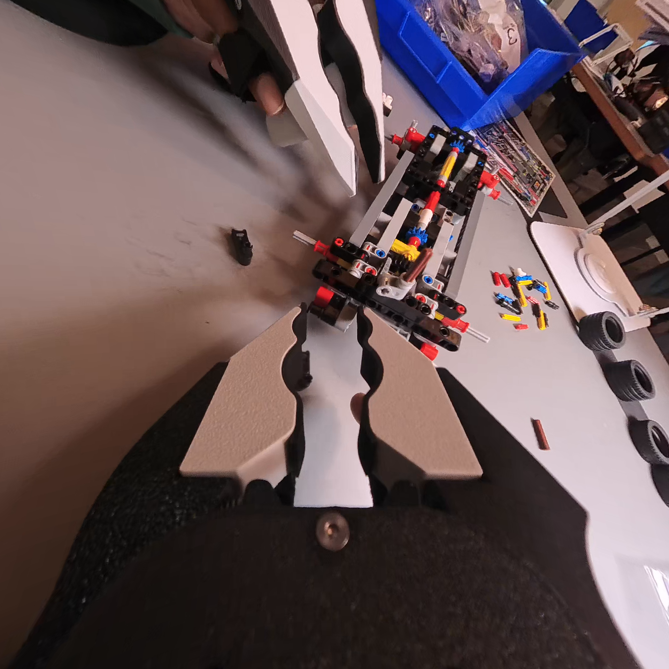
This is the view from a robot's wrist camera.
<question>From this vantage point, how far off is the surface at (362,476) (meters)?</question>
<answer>Maybe 0.159m.</answer>
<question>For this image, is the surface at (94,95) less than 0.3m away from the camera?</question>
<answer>yes</answer>
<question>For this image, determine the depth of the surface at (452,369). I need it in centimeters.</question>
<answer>Somewhere near 21.9cm.</answer>
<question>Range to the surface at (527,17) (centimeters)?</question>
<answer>I'd say 45.2cm.</answer>
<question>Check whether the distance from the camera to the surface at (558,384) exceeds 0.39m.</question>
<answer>no</answer>
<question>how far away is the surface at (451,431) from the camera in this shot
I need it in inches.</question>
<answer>2.8in, roughly.</answer>
